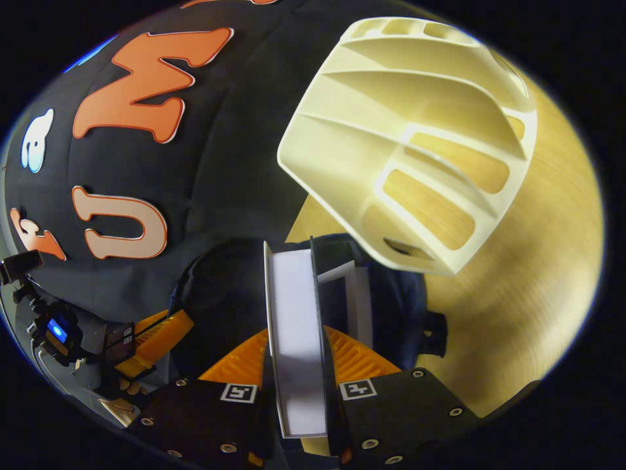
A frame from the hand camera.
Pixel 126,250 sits 408 millimetres from the camera.
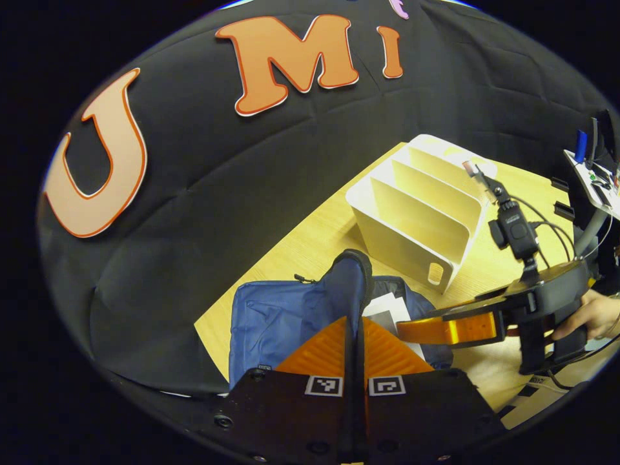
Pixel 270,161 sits 441 millimetres from the camera.
